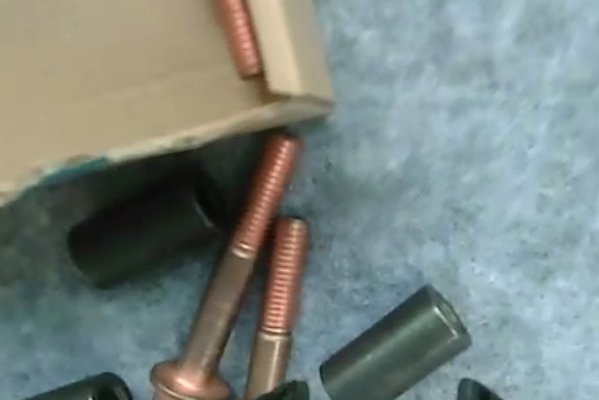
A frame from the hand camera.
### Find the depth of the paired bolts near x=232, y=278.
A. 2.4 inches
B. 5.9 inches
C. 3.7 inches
B

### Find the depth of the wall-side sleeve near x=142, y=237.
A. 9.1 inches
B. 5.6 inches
B

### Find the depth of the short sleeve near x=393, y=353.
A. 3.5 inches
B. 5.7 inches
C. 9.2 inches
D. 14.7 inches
B

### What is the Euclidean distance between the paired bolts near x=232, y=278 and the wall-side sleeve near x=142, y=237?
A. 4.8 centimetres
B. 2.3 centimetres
B

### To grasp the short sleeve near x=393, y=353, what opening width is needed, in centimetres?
1.7 centimetres

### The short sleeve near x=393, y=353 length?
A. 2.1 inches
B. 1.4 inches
B

